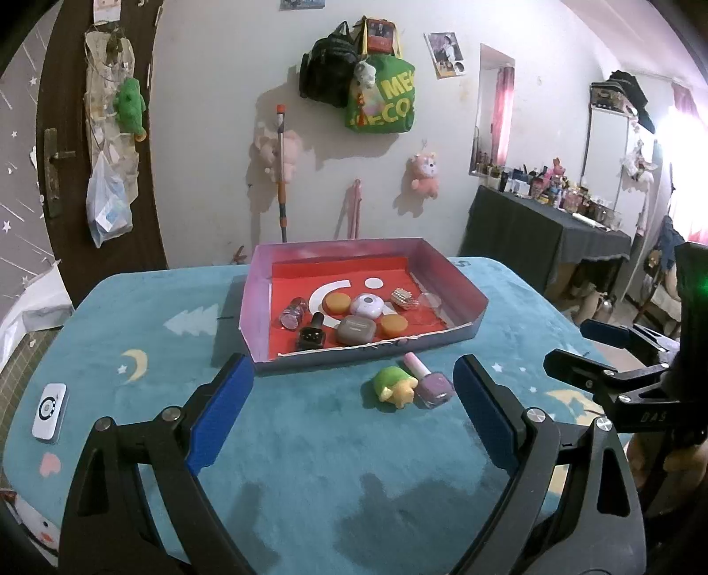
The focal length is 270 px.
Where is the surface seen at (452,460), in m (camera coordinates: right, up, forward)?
(0.100, -0.175, 0.214)

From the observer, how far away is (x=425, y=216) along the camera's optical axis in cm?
153.4

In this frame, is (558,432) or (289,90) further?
(289,90)

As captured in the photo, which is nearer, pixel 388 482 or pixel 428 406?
pixel 388 482

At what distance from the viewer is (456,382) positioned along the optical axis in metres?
0.106

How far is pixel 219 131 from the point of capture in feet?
3.407

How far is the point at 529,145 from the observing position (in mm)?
1407

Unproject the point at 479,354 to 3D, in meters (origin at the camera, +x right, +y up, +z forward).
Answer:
(0.179, -0.102, 0.344)

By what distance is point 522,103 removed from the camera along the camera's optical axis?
4.067ft

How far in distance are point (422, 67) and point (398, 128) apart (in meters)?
0.444

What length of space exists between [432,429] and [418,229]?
1432 mm

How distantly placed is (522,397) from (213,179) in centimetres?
141.1

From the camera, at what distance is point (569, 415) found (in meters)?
0.235

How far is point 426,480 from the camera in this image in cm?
19.7

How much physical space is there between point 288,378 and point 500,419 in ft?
0.890

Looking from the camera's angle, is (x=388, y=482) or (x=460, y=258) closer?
(x=388, y=482)

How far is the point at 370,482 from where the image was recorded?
198 millimetres
